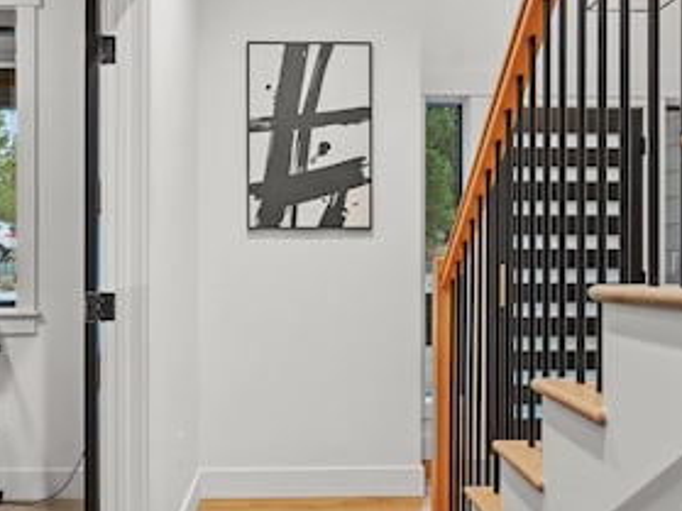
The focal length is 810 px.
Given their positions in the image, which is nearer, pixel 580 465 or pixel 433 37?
pixel 580 465

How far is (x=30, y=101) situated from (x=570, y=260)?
3003 mm

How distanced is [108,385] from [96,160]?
64cm

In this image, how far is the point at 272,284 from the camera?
376 centimetres

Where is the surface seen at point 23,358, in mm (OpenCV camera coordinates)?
(-1483, 478, 3715)

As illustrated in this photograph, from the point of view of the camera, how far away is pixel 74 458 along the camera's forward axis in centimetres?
372

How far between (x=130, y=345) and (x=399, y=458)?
1.85 metres

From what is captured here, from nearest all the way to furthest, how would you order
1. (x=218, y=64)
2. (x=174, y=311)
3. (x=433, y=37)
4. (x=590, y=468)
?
1. (x=590, y=468)
2. (x=174, y=311)
3. (x=218, y=64)
4. (x=433, y=37)

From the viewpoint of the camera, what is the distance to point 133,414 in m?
2.31

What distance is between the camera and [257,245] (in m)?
3.75

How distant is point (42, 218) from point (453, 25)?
7.95 ft

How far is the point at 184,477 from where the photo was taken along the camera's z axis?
3239mm

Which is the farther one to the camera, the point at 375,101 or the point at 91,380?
the point at 375,101

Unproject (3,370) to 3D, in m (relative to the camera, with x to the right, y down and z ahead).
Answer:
(-1.58, 0.54, 3.71)

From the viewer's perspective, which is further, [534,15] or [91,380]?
[91,380]

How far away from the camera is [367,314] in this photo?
3791 mm

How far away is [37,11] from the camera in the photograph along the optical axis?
3665 millimetres

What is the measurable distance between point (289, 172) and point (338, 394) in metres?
1.06

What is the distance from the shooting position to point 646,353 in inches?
44.7

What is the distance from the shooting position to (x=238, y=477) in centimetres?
370

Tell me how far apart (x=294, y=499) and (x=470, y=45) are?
2.59 metres

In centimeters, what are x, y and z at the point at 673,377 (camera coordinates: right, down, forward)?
(43, 16, 107)

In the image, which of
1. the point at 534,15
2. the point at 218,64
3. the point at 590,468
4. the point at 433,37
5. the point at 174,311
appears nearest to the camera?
the point at 590,468
